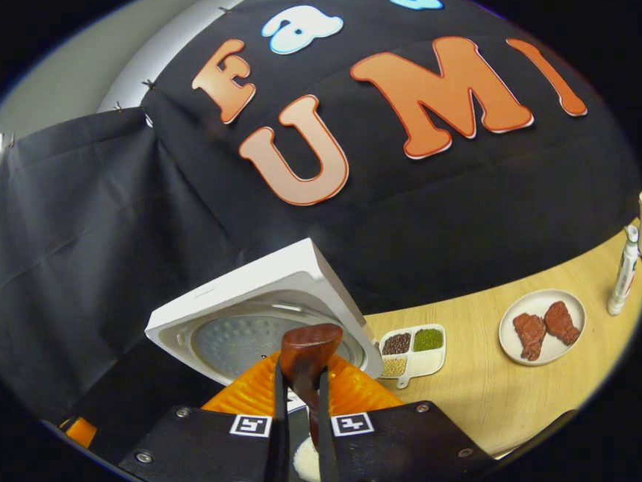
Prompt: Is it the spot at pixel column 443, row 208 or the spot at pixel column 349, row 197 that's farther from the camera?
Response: the spot at pixel column 349, row 197

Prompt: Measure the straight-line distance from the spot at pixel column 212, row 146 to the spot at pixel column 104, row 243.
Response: 54.9 centimeters

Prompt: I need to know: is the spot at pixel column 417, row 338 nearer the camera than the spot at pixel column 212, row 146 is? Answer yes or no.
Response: yes

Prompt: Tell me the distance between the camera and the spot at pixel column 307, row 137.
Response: 58.6 centimeters

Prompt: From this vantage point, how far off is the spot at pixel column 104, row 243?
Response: 47.4 centimeters

